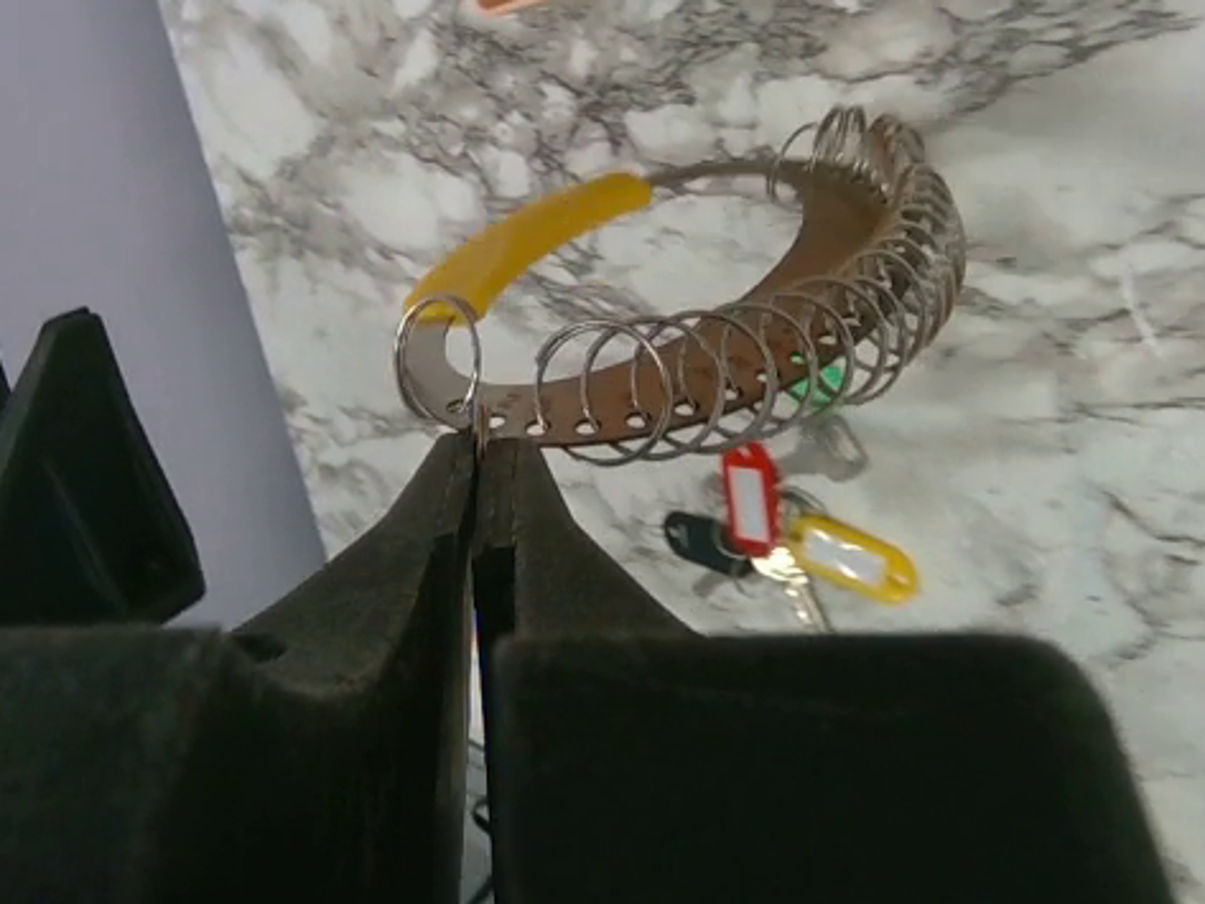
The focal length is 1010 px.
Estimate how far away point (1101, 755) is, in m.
0.032
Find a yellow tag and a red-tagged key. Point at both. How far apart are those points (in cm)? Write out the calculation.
Yellow tag: at (829, 548), depth ≈ 36.5 cm
Red-tagged key: at (750, 477), depth ≈ 38.4 cm
Difference across the image ≈ 3.4 cm
Depth difference = 38.4 − 36.5 = 1.9 cm
Straight-line distance = √(difference across the image² + depth difference²) = √(3.4² + 1.9²) = 3.9 cm
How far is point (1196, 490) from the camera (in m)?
0.271
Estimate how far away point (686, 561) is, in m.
0.432
